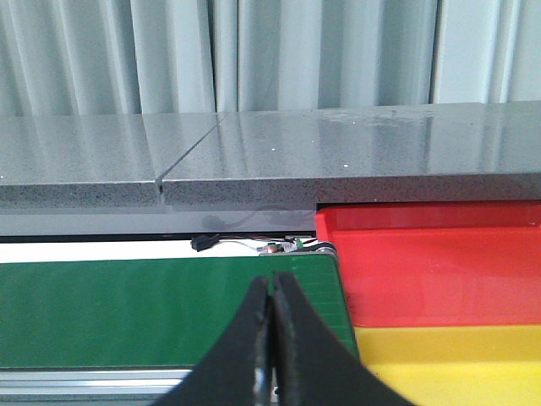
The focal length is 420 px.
### Compute the depth of the point at (98, 189) in camera coordinates.
The point at (98, 189) sits about 59.1 centimeters away.

### how far is the point at (340, 242) from the point at (129, 341) in real life
approx 33.5 centimeters

### In this image, is the point at (204, 300) over 20 centimeters away from the camera? True or false?
True

